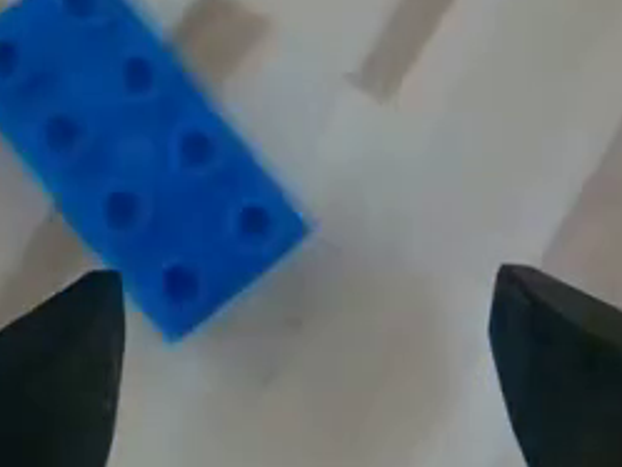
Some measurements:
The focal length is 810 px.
- Is the blue block more than 2 inches wide, edge to edge? Reply YES or NO.
- NO
- How long is the blue block in reality?
- 2.4 inches
